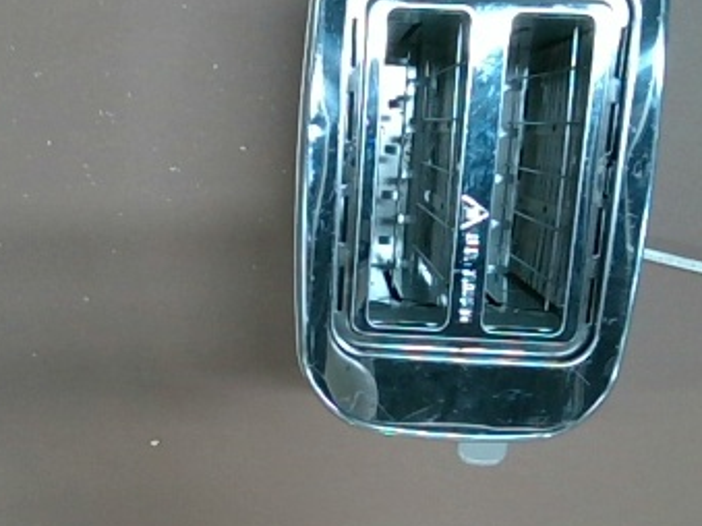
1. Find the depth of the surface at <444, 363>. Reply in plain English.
0.370m.
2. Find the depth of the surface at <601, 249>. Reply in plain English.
0.371m.
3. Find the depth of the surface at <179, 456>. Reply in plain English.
0.559m.
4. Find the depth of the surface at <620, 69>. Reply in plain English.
0.353m.
